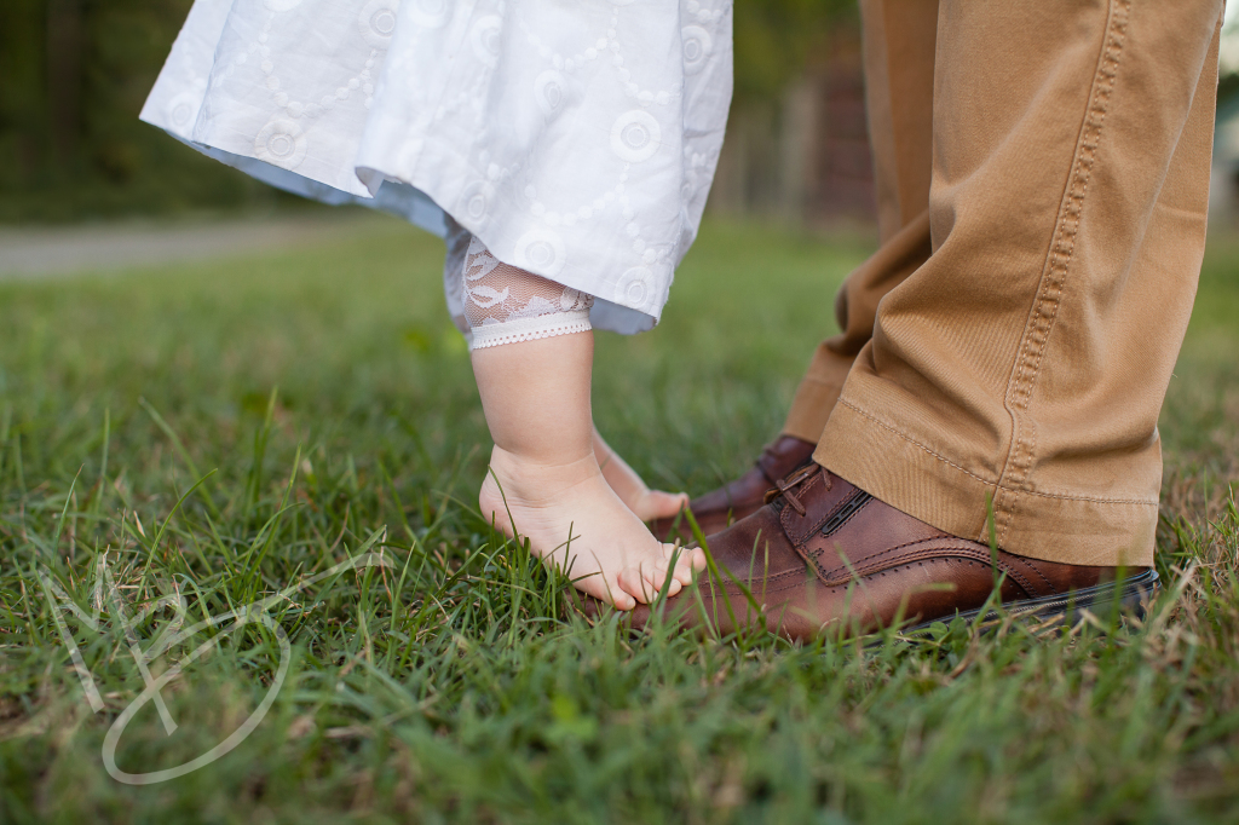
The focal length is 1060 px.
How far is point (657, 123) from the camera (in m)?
0.534
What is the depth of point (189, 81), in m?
0.577
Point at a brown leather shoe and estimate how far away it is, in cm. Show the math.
Pixel: (871, 572)
Opposite edges: (594, 607), (1153, 582)
Size in the image = √((1153 - 594)² + (607 - 582)²) = 560 px
True size ≈ 28.0 cm
Depth = focal length × true size / size in the image = 1060 × 28.0 / 560 = 53.0 cm
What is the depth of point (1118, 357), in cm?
53.3
